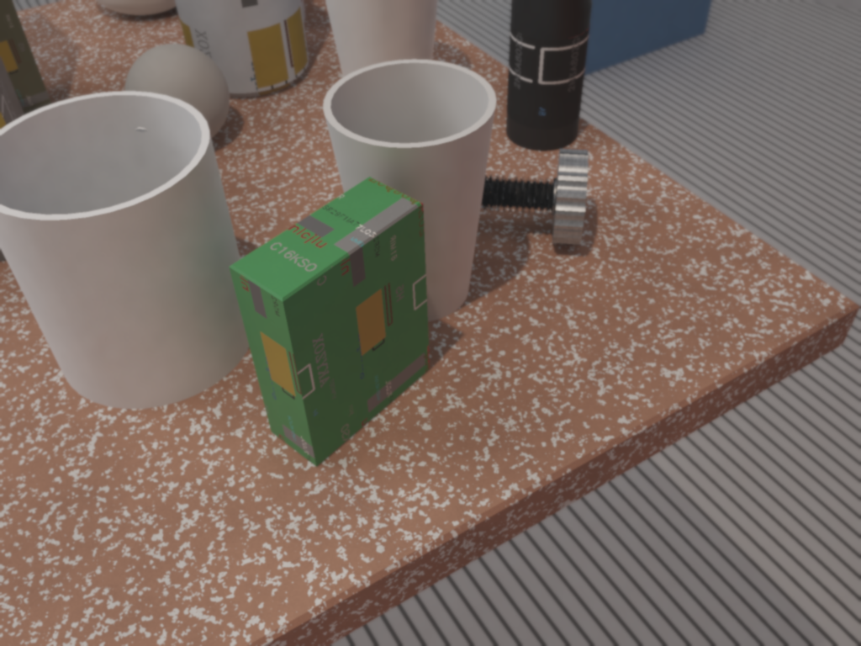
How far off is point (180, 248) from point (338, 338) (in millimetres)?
72

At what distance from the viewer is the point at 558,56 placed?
45.5 centimetres

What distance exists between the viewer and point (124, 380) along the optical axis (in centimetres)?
34.8

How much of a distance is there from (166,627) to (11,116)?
0.266m

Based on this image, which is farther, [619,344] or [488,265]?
[488,265]

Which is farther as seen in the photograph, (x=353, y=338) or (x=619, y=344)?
(x=619, y=344)

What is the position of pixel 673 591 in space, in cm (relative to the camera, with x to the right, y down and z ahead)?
(35.0, 38.6, 119.4)

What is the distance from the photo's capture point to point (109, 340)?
0.331 m

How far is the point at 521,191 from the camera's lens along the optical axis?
42.0 cm

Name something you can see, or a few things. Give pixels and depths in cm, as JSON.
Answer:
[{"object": "mug", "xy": [128, 263], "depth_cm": 30.8}, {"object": "cup", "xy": [422, 167], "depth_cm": 32.3}]

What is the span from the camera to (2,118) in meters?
0.388

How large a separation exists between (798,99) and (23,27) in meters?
2.013

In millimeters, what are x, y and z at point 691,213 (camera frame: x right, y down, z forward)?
(141, -59, 450)

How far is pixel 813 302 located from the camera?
39.8cm

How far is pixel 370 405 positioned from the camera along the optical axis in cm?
34.7

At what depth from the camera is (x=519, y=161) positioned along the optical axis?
1.607ft

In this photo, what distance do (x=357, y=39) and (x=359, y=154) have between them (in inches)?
7.25

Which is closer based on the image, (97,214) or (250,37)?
(97,214)
